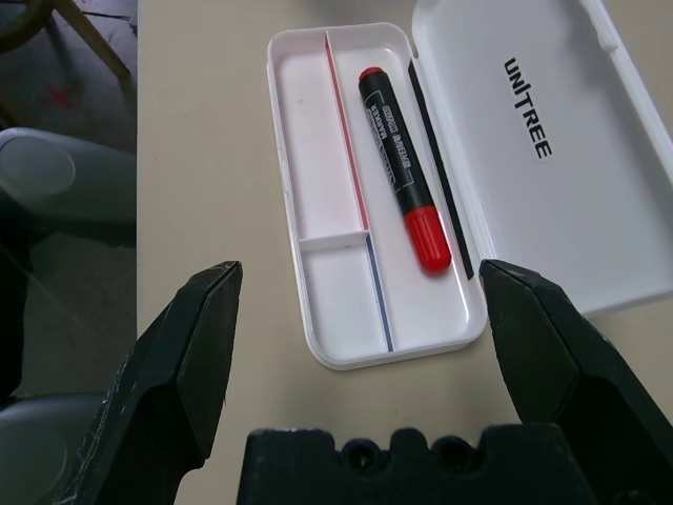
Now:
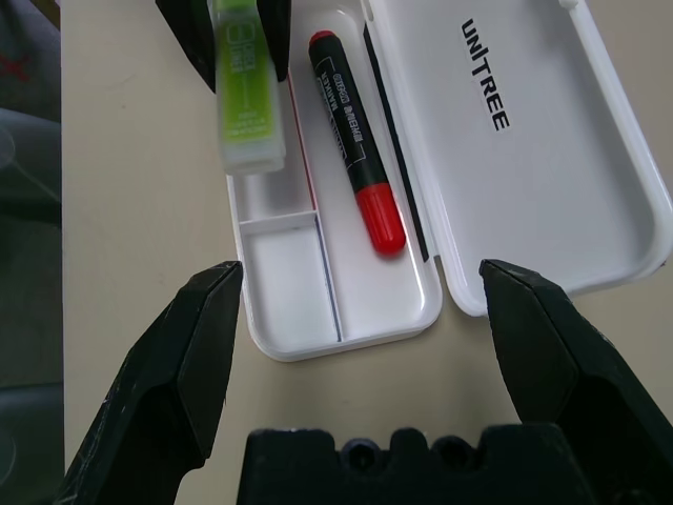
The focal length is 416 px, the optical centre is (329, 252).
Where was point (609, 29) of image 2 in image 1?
[641, 64]
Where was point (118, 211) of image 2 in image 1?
[187, 229]
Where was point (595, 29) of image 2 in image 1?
[634, 70]
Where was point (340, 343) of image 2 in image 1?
[390, 353]
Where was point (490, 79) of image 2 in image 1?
[533, 112]
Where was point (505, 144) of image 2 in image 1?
[547, 172]
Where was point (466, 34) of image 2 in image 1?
[508, 71]
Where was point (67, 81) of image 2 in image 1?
[143, 112]
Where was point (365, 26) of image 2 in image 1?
[410, 63]
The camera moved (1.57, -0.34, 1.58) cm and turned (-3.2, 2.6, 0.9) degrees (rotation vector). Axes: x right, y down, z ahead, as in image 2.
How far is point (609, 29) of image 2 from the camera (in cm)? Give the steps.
In image 1: (641, 64)
Lens distortion: small
Without the rotation = (641, 64) rotated by (3.2, -2.6, -0.9) degrees = (617, 37)
Disparity in x = 617 - 609 = 8 px, too small to triangulate
Depth ~ 25.1 cm
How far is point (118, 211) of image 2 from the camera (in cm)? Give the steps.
In image 1: (187, 229)
Lens distortion: small
Without the rotation = (187, 229) rotated by (3.2, -2.6, -0.9) degrees = (164, 207)
Disparity in x = 164 - 118 = 46 px
Pixels from centre = 164 - 329 = -165 px
Depth = (focal length * move right - pixels from centre * move ahead) / disparity = (416 * 1.57 - (-165) * 1.58) / 46 = (653.12 - (-260.7)) / 46 = 913.82 / 46 = 19.9 cm
